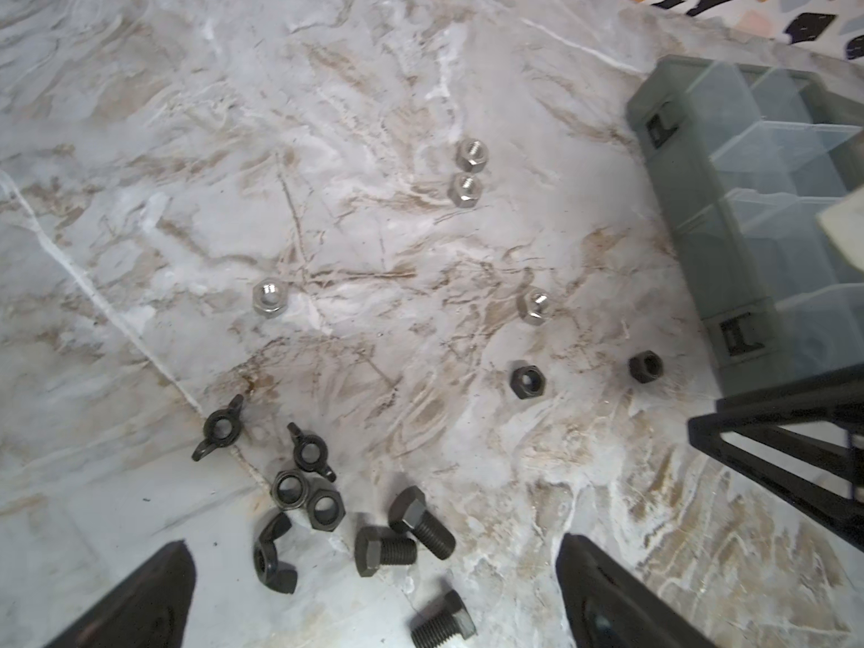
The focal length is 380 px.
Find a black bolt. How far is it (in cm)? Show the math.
Position in the image: (450, 623)
Opposite edges: (412, 638), (466, 611)
Size in the image = sqrt((466 - 412)^2 + (638 - 611)^2) = 60 px
Real size ≈ 3.4 cm
Distance from the camera = focal length * real size / size in the image = 380 * 3.4 / 60 = 21.5 cm
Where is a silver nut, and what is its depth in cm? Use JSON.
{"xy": [465, 189], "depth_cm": 30.7}
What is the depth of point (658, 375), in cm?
28.9
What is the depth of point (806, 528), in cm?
28.9
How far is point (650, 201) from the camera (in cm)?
35.4
